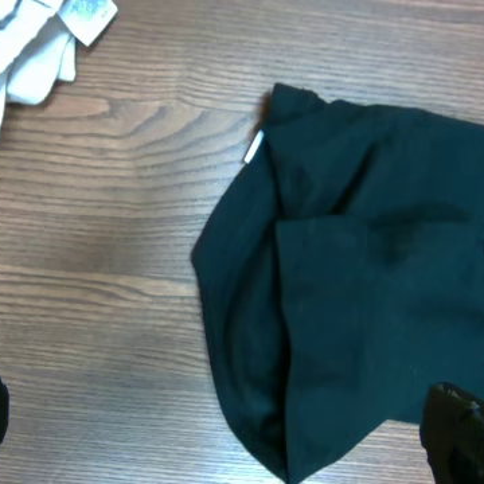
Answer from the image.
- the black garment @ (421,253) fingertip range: 8.8 in
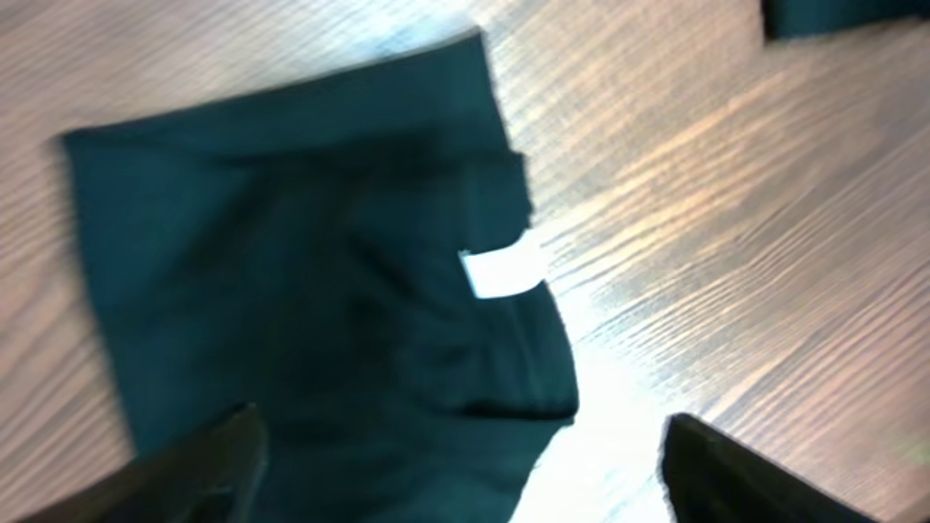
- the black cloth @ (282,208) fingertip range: 5.9 in
